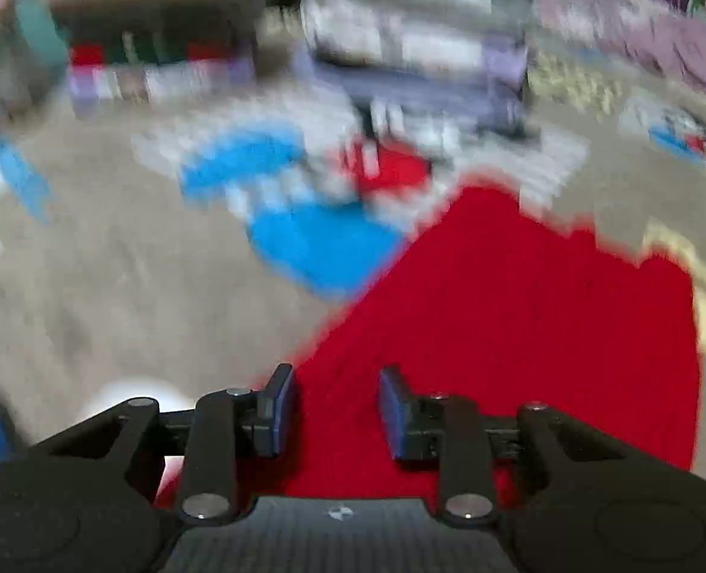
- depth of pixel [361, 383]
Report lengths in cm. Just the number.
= 15.4
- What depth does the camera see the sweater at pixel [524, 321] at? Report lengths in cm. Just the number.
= 19.8
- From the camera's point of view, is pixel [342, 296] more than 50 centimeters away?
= No.
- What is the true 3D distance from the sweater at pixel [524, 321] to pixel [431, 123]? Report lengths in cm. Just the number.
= 26.4
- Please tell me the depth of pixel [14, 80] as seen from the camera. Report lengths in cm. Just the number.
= 35.2
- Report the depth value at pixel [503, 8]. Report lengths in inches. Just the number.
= 14.5
